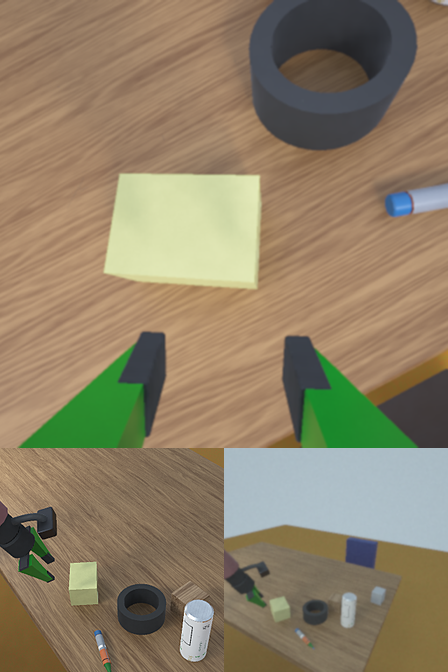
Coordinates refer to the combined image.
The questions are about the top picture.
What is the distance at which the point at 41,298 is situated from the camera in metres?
0.248

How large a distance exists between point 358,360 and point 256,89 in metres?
0.192

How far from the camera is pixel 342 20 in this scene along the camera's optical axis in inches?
9.55

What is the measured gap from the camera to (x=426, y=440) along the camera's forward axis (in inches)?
28.08

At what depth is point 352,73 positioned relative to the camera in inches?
10.37

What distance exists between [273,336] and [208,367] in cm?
4.8

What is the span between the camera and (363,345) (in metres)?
0.213

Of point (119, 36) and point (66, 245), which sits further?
point (119, 36)

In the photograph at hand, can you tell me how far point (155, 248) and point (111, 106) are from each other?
0.159m

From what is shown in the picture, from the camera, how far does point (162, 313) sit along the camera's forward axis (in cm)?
23.4

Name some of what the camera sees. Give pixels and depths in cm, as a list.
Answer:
- block (187,230): 19.2 cm

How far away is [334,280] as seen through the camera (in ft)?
0.738

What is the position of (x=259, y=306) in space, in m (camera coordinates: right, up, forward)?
(0.024, -0.056, 0.227)

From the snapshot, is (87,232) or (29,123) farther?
(29,123)

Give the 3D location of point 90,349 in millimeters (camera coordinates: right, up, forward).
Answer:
(-95, -89, 233)

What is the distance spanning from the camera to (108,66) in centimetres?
29.7

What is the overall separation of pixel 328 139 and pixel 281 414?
0.603 feet
